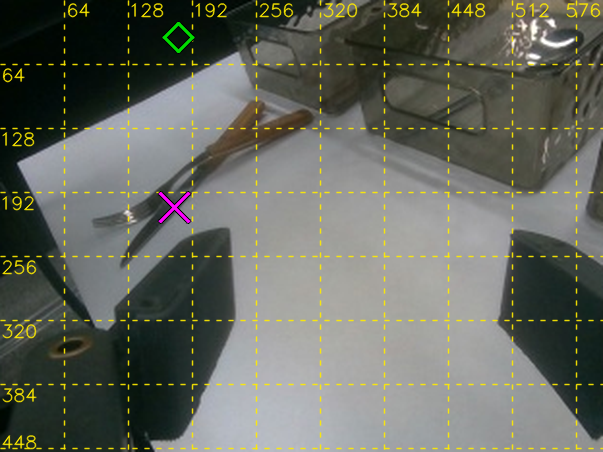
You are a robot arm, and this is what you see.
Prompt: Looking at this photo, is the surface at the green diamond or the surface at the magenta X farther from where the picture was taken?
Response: The surface at the green diamond.

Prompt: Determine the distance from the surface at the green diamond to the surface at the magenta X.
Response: 34.7 in.

